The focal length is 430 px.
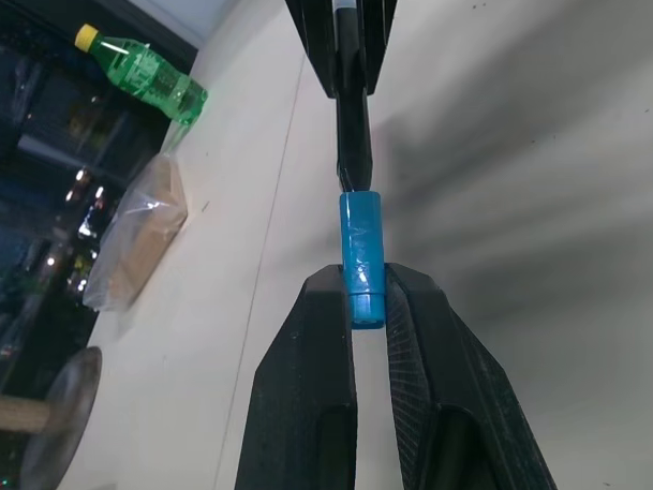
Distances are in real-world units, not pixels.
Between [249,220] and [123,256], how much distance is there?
205mm

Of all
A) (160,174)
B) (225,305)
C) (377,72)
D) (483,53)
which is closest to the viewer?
(377,72)

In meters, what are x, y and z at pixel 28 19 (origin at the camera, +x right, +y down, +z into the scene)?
(-0.707, -0.536, 0.986)

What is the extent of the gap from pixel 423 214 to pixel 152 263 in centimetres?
35.6

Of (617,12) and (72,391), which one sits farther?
(72,391)

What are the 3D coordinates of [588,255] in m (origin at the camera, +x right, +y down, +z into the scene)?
(0.071, 0.003, 0.115)

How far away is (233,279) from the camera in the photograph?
29.1 cm

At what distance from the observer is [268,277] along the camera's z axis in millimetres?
255

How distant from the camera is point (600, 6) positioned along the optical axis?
5.64 inches

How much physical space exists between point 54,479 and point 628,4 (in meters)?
0.569

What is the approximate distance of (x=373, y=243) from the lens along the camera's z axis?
0.106m

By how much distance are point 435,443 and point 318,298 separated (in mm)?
33

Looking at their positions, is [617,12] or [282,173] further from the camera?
[282,173]

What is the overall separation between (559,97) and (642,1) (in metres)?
0.035

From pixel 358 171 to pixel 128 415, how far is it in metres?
0.332

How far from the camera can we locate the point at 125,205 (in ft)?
1.647

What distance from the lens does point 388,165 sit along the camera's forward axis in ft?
0.654

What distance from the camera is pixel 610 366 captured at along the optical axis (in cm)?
10.1

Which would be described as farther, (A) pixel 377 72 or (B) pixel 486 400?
(A) pixel 377 72

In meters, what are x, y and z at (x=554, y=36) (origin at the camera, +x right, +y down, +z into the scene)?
(0.083, -0.076, 0.153)

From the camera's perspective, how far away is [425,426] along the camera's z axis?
2.39 inches

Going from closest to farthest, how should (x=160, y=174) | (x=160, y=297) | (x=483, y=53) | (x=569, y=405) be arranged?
(x=569, y=405) < (x=483, y=53) < (x=160, y=297) < (x=160, y=174)

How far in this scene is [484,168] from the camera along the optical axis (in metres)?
0.155
